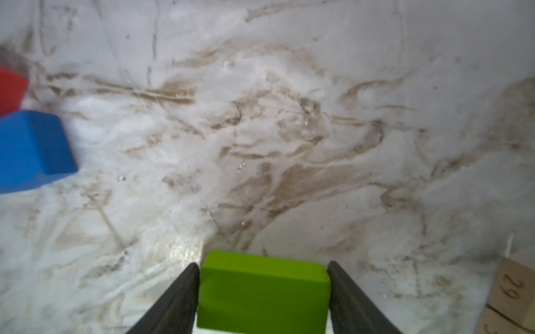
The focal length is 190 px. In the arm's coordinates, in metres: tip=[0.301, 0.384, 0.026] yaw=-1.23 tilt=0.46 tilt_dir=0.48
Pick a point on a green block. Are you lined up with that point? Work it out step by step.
Green block: at (260, 295)
Going straight down, the gripper lands at: (261, 272)
Gap right in the image ≈ 0.001 m
Gap up in the image ≈ -0.003 m
Image right, in the arm's axes = (cos(yaw), sin(yaw)) = (cos(-1.23), sin(-1.23)) = (0.334, -0.942)
Image up, in the arm's axes = (-sin(yaw), cos(yaw)) = (0.942, 0.334)
Move = gap right × image right + gap up × image up = 0.001 × (0.334, -0.942) + (-0.003) × (0.942, 0.334) = (-0.002, -0.002) m
Target = tip + move = (0.301, 0.384) + (-0.002, -0.002) = (0.299, 0.382) m
Length of the move = √((-0.002)² + (-0.002)²) = 0.003 m
Lined up (within 0.02 m)? 0.003 < 0.02, so yes
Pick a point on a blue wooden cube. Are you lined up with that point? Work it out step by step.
Blue wooden cube: at (45, 154)
Going straight down, the gripper lands at: (261, 272)
Gap right in the image ≈ -0.100 m
Gap up in the image ≈ 0.056 m
Image right, in the arm's axes = (cos(yaw), sin(yaw)) = (cos(-1.23), sin(-1.23)) = (0.334, -0.942)
Image up, in the arm's axes = (-sin(yaw), cos(yaw)) = (0.942, 0.334)
Move = gap right × image right + gap up × image up = -0.100 × (0.334, -0.942) + 0.056 × (0.942, 0.334) = (0.019, 0.113) m
Target = tip + move = (0.301, 0.384) + (0.019, 0.113) = (0.320, 0.497) m
Length of the move = √(0.019² + 0.113²) = 0.115 m
Lined up (within 0.02 m)? 0.115 ≥ 0.02, so no
